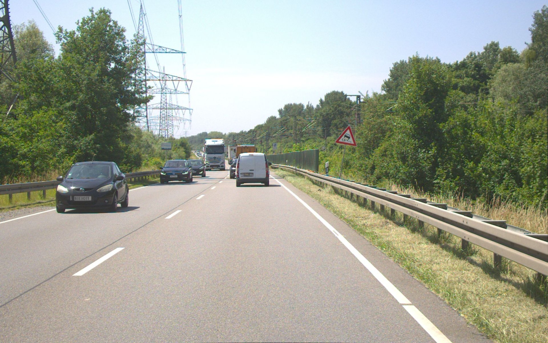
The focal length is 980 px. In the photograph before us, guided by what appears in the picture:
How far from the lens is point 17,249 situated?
53.1 ft

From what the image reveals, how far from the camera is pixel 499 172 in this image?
3971 centimetres

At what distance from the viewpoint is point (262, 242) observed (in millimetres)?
16942

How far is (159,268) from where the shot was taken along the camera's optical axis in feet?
43.0

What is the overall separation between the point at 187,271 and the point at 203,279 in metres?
0.83

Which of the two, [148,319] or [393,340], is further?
[148,319]

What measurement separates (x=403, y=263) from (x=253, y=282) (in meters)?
2.81

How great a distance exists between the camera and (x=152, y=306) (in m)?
9.77

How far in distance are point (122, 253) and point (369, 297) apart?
231 inches

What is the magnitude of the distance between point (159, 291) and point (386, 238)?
7.13 metres

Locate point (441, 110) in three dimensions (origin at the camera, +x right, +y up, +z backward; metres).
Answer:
(6.72, 2.25, -38.75)

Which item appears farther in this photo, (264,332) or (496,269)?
(496,269)

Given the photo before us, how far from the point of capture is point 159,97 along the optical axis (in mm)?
62090

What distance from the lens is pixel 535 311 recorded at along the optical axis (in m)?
9.07

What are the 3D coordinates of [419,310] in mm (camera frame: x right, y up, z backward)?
(1428, -1374, -9505)

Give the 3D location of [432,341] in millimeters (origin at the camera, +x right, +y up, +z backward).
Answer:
(1310, -1402, -7976)

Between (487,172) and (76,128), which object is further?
(76,128)

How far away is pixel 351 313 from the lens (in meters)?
9.41

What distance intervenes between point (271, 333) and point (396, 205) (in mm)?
11873

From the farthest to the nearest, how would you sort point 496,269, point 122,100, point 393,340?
1. point 122,100
2. point 496,269
3. point 393,340

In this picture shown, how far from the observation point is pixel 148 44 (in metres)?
61.0

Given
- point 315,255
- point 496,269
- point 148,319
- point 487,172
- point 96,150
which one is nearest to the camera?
point 148,319

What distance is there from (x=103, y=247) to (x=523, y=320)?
904 centimetres
